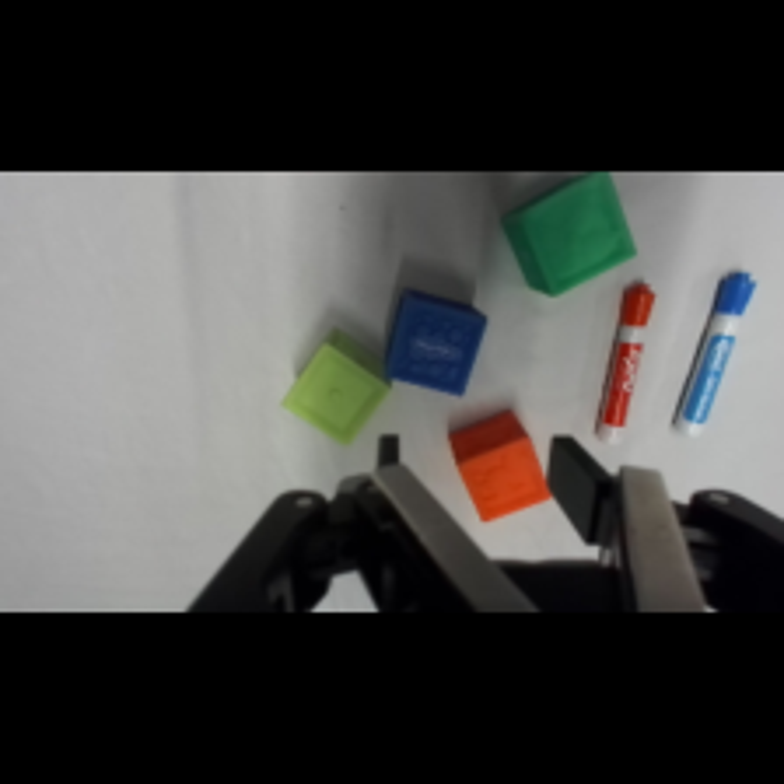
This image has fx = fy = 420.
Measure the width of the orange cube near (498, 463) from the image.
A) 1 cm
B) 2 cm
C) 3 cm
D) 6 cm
D
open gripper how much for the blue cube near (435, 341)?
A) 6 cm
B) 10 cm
A
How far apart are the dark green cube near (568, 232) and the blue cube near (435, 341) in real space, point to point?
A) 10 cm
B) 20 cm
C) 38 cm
A
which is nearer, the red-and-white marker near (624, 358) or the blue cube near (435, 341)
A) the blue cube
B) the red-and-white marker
A
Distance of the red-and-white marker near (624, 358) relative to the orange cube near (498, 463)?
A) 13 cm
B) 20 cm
A
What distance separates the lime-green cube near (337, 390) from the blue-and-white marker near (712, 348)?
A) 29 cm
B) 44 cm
A
